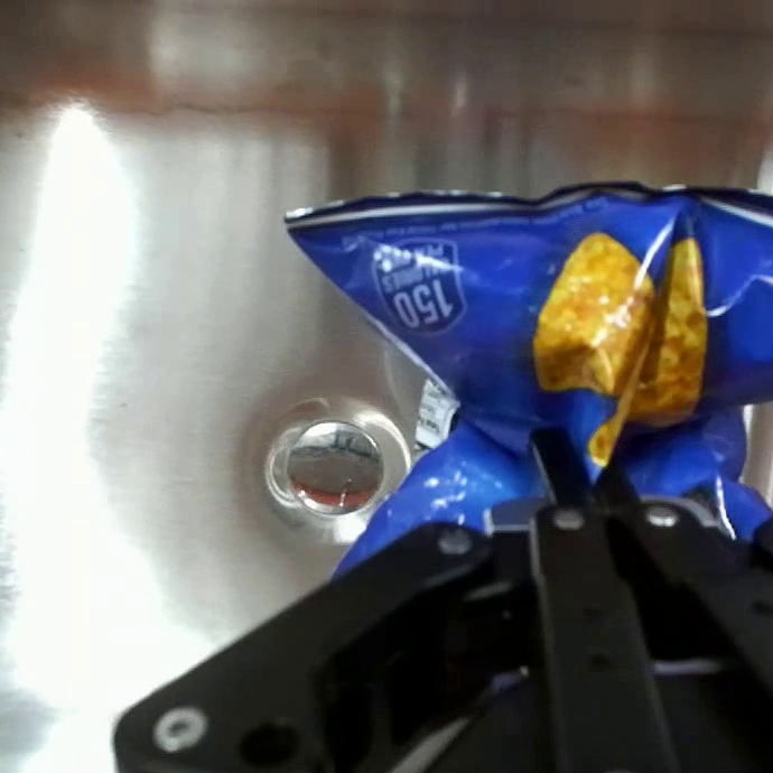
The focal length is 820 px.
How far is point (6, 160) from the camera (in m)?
0.327
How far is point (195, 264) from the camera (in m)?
0.336
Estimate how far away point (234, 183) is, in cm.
32.9
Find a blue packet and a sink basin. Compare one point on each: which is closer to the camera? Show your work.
Blue packet: at (614, 309), depth ~ 14.1 cm
Sink basin: at (50, 393), depth ~ 34.7 cm
Comparison: 14.1 < 34.7
Closer to the camera: blue packet
